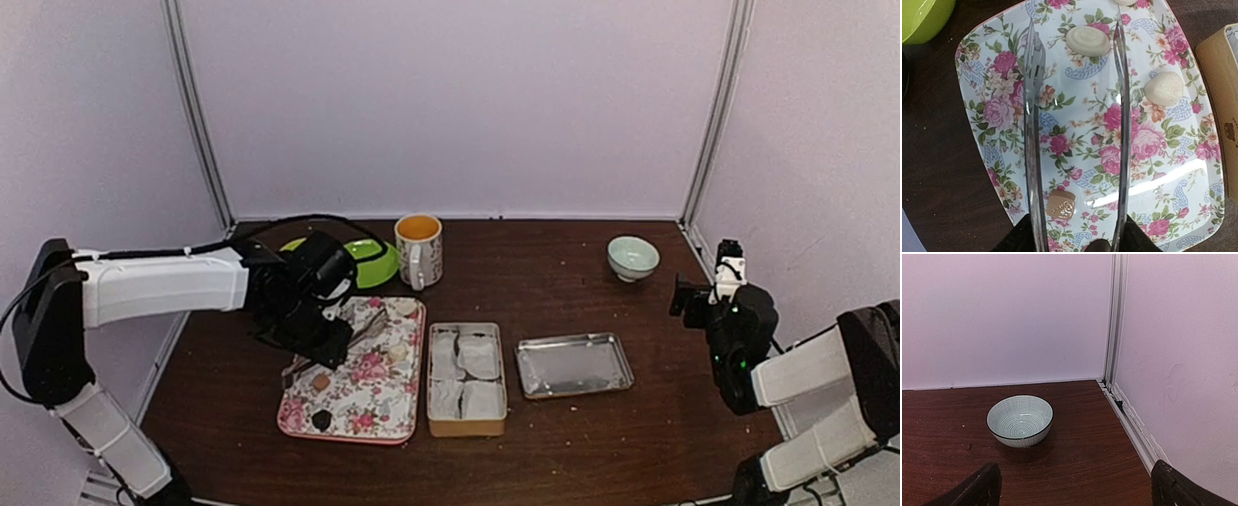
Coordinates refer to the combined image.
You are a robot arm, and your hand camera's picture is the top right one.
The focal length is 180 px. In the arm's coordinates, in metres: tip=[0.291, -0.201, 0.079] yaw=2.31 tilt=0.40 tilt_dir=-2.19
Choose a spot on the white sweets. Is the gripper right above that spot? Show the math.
White sweets: at (1088, 41)
Spot straight below the gripper: (1082, 187)
Gap right in the picture ≈ 0.005 m
Gap up in the picture ≈ 0.126 m
Picture right, in the arm's axes = (cos(yaw), sin(yaw)) = (cos(2.31), sin(2.31)) = (-0.674, 0.739)
Picture up, in the arm's axes = (-sin(yaw), cos(yaw)) = (-0.739, -0.674)
Move = gap right · picture right + gap up · picture up = 0.005 · (-0.674, 0.739) + 0.126 · (-0.739, -0.674) = (-0.096, -0.081) m
Goal = tip + move = (0.291, -0.201) + (-0.096, -0.081) = (0.195, -0.282) m
Length of the move = √((-0.096)² + (-0.081)²) = 0.126 m
Lined up (within 0.02 m)? 0.126 ≥ 0.02, so no
